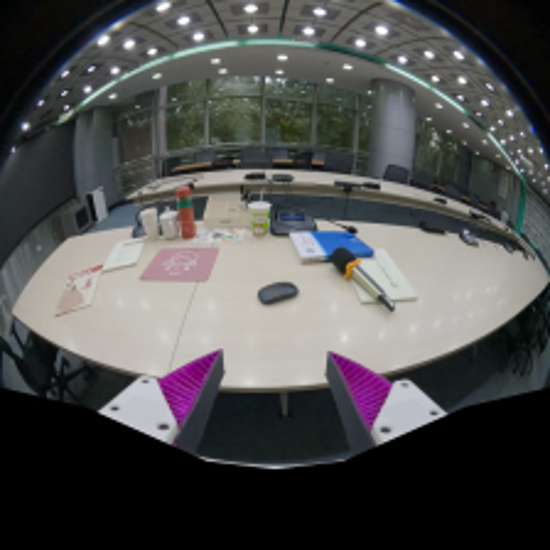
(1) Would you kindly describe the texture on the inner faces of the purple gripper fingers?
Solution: The purple faces are covered in ridges.
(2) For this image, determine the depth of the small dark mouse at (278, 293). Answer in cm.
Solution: 57 centimeters
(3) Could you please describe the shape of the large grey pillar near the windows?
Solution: The pillar is cylindrical.
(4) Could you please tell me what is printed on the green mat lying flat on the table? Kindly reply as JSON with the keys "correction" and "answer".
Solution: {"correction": "The mat lying flat on the table is pink, not green.", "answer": "A white line design is printed on it."}
